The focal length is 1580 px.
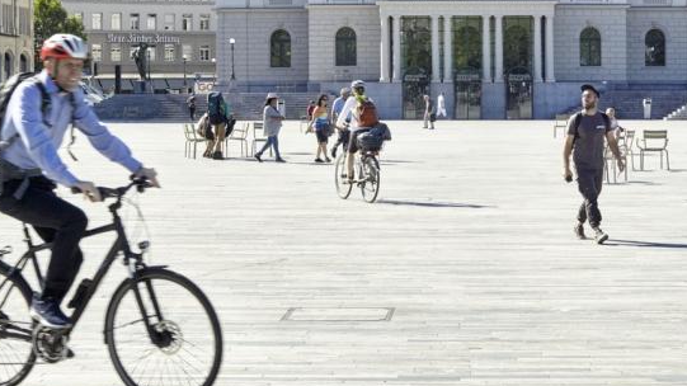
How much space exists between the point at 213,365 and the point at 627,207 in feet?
48.3

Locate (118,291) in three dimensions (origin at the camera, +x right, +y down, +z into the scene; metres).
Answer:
(-1.21, 0.53, 8.63)

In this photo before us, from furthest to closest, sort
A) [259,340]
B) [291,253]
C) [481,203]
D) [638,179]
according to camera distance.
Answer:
[638,179] → [481,203] → [291,253] → [259,340]

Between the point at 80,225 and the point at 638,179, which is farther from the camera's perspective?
the point at 638,179

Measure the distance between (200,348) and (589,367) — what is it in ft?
8.23

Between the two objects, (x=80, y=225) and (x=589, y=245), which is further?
(x=589, y=245)

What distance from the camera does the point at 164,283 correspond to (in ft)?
27.5

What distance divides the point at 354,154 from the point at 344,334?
13.8m

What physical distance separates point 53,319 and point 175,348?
0.70 meters

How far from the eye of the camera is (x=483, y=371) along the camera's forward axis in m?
9.54

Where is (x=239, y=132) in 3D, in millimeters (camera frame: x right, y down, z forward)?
(-3851, -2237, 58744)

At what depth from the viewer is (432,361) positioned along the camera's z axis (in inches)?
390

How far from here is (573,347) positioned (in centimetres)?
1036

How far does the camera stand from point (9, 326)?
891cm

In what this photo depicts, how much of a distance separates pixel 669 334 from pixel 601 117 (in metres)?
7.13

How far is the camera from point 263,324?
1143 centimetres

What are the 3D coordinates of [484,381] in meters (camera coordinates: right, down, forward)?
(0.82, 1.09, 9.22)

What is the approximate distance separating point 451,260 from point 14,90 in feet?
25.3

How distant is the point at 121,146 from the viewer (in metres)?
8.56

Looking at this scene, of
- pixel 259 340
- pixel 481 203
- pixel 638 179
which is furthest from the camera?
pixel 638 179

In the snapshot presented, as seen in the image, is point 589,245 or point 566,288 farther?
point 589,245

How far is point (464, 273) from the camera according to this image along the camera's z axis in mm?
14481

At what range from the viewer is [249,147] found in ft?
143
